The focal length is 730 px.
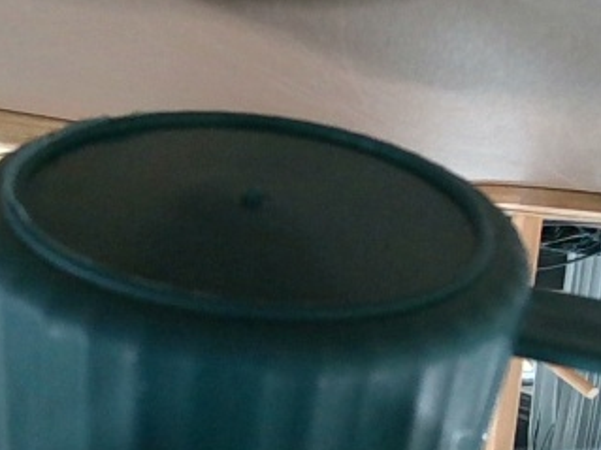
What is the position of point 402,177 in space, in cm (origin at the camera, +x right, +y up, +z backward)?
(1.4, 0.7, -10.6)

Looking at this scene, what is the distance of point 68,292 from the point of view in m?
0.075

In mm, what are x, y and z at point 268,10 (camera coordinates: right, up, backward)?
(-6, 42, -145)

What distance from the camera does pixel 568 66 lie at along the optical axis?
0.538 ft

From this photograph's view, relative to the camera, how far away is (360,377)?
0.244 ft

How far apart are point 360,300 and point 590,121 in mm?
174

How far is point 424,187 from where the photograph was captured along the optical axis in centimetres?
10.4

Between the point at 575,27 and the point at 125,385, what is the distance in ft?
0.346

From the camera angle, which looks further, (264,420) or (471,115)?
(471,115)

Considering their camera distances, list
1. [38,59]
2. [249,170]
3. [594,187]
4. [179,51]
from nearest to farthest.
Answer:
[249,170] < [179,51] < [38,59] < [594,187]

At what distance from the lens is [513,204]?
0.486 m

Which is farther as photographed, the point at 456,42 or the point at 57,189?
the point at 456,42

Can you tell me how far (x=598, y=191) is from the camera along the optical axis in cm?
45.5

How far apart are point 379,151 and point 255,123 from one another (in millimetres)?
19

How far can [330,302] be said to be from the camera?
78mm

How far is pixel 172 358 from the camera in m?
0.072

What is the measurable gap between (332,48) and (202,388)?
0.111 meters

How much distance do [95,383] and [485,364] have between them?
4.3cm

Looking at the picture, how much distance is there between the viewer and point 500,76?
181mm

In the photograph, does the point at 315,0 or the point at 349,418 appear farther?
the point at 315,0

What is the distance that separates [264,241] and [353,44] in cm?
8.6

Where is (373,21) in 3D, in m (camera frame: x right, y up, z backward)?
(0.014, 0.039, -0.144)

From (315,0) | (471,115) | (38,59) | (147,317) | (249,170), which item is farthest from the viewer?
(471,115)
